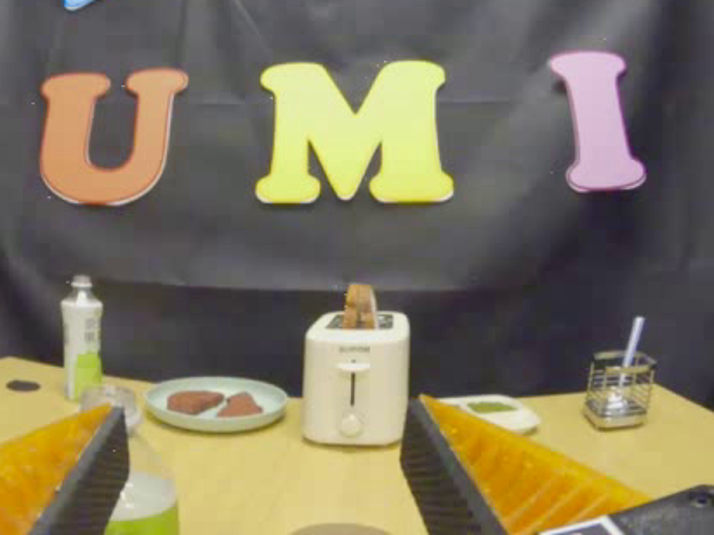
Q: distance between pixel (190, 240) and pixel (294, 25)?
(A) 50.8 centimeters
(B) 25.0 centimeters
A
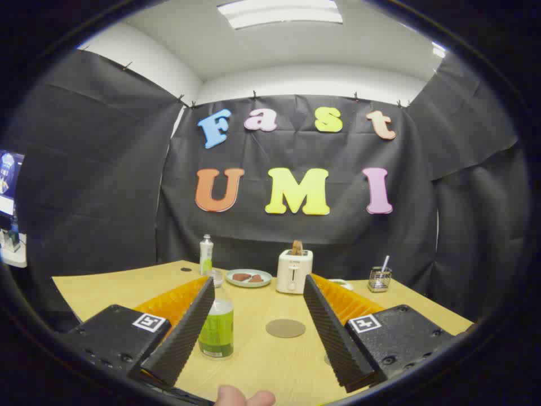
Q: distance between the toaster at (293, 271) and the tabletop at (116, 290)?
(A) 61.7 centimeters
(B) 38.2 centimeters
A
